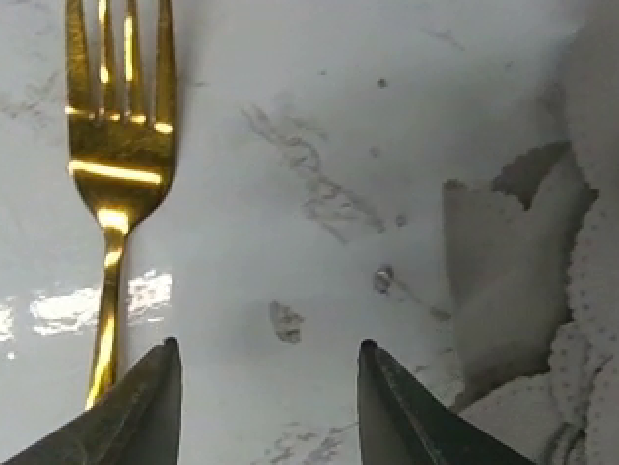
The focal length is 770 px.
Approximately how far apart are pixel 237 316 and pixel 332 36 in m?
0.067

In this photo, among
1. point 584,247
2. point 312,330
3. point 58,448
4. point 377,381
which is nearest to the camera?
point 58,448

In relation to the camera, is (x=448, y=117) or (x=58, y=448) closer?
(x=58, y=448)

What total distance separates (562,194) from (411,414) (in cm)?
7.2

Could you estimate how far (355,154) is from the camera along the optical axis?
0.562 ft

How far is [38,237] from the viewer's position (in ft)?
0.572

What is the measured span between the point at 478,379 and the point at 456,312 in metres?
0.017

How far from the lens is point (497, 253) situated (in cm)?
15.8

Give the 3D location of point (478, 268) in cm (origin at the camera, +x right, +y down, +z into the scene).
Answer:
(3.4, 0.8, 15.9)

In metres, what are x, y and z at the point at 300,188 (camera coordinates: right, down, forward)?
(-0.002, -0.010, 0.173)

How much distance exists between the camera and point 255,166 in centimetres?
17.1

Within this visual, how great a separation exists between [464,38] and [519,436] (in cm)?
8.7

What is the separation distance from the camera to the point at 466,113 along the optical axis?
169 millimetres

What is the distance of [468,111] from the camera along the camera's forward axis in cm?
16.9

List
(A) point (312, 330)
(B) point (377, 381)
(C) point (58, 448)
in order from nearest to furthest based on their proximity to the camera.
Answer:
1. (C) point (58, 448)
2. (B) point (377, 381)
3. (A) point (312, 330)

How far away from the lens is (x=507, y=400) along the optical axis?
6.52 inches

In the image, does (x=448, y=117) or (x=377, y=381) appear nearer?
(x=377, y=381)

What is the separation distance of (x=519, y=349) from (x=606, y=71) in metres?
0.060

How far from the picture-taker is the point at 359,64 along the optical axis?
0.545 feet

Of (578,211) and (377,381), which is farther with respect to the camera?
(578,211)

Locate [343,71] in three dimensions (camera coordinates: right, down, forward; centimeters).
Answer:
(0.7, -3.4, 16.6)

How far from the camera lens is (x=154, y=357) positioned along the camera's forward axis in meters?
0.135

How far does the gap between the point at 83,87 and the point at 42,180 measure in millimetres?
23
